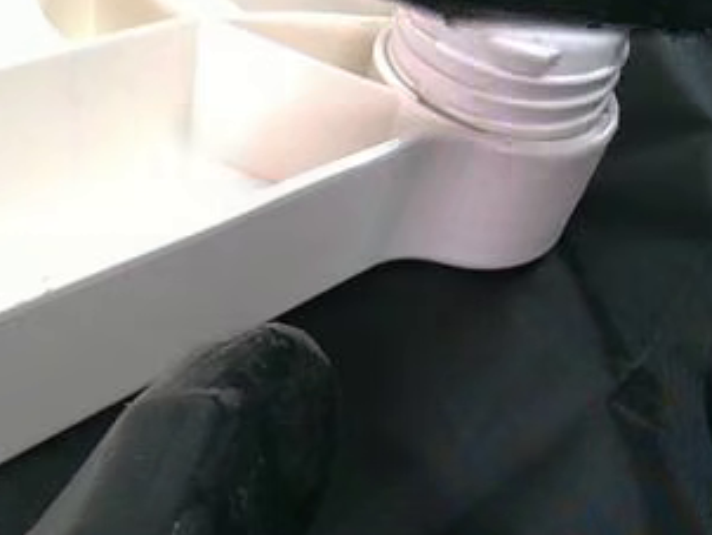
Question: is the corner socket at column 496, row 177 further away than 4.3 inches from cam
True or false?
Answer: true

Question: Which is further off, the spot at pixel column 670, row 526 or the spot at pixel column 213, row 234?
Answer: It's the spot at pixel column 670, row 526.

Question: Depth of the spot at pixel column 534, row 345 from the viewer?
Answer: The depth is 7.7 inches.

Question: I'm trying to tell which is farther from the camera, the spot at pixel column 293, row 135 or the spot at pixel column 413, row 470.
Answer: The spot at pixel column 293, row 135 is the more distant one.

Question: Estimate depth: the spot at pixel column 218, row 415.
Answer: 3.0 inches, roughly.

